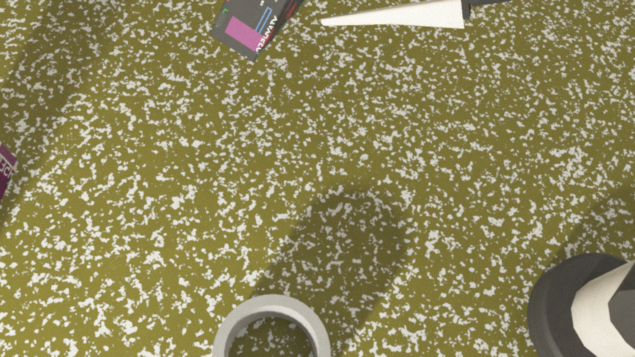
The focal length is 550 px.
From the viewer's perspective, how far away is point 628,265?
0.438 m

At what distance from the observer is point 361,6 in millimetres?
667

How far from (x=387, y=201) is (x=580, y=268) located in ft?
0.617

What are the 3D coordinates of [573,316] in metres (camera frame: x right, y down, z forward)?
(0.225, 0.121, 0.487)

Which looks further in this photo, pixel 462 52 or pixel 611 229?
pixel 462 52

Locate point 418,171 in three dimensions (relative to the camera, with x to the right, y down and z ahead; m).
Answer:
(0.105, -0.007, 0.578)

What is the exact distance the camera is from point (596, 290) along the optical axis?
0.462 meters

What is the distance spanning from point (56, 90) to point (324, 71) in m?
0.286

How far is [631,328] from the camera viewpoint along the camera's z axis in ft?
1.270

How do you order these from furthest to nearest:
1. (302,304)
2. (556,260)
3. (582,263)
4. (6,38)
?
(6,38), (556,260), (582,263), (302,304)

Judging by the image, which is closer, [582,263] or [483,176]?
[582,263]

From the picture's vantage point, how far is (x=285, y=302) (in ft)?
1.510

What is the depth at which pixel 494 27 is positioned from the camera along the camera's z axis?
2.200 feet

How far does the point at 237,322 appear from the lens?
0.454m

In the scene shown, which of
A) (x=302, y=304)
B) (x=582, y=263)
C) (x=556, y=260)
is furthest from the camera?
(x=556, y=260)

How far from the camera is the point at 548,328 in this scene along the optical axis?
484 millimetres

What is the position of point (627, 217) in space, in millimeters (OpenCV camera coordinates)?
(322, 41, 576)

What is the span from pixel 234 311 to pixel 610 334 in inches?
11.89

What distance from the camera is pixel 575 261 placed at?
512 millimetres

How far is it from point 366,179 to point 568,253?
21.5 cm

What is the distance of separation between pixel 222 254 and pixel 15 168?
0.221 metres

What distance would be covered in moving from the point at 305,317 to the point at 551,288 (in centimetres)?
22.5

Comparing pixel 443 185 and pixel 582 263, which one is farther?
pixel 443 185
